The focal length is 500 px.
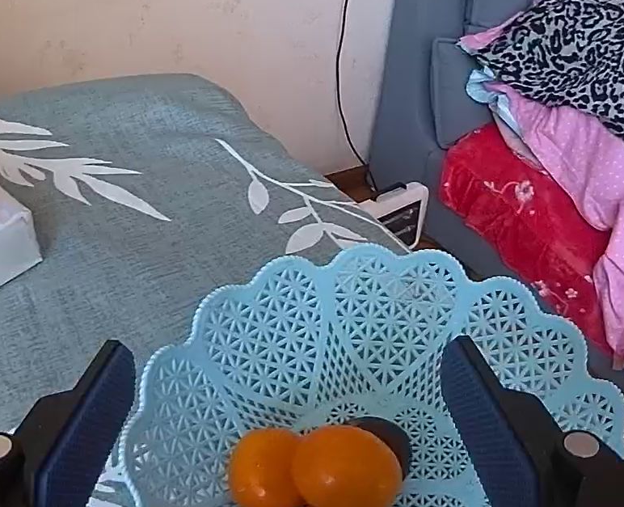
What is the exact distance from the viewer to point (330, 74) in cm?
142.7

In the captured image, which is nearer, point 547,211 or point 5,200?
point 5,200

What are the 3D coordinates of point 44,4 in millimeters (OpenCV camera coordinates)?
(-564, -518, 844)

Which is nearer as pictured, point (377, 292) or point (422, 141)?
point (377, 292)

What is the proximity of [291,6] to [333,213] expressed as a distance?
1.043 m

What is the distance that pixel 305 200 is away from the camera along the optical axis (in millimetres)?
388

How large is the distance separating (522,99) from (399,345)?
3.892 feet

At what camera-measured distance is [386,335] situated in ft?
0.874

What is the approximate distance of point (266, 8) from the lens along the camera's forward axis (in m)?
1.169

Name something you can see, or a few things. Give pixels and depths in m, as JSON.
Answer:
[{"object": "blue lattice basket", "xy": [374, 327], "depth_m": 0.265}]

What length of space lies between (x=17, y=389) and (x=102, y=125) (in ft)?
0.879

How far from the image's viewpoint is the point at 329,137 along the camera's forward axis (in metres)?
1.587

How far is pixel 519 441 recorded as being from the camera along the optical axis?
0.078 meters

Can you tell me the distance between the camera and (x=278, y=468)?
0.192m

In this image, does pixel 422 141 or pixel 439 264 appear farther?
pixel 422 141

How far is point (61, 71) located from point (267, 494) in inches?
41.92

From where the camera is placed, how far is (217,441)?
8.48 inches

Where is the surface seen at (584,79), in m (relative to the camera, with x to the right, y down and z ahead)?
(0.716, -0.434, 1.099)
